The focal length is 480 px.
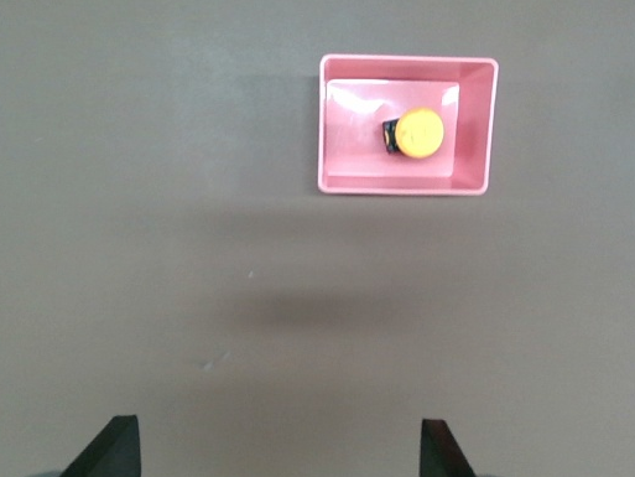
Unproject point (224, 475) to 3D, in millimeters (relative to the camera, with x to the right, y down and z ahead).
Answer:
(-104, 266, 526)

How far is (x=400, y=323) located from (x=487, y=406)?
142 millimetres

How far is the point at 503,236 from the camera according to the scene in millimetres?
489

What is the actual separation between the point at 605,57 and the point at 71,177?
0.52 meters

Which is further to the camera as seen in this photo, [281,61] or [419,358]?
[419,358]

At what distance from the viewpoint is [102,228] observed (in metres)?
0.47

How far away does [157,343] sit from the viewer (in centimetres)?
49.4

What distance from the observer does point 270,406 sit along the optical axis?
51.3 cm

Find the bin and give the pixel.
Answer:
(331, 143)

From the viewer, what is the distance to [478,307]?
502 millimetres

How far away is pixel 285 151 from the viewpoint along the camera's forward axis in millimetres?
463

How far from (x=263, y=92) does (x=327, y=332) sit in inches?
9.74

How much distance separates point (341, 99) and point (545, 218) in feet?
0.79

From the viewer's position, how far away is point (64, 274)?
0.48 m

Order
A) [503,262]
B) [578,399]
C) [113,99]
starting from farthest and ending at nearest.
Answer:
[578,399] → [503,262] → [113,99]

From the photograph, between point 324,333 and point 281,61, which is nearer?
point 281,61

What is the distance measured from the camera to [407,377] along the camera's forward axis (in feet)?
1.68

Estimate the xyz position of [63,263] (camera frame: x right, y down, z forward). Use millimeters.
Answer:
(-253, 25, 473)
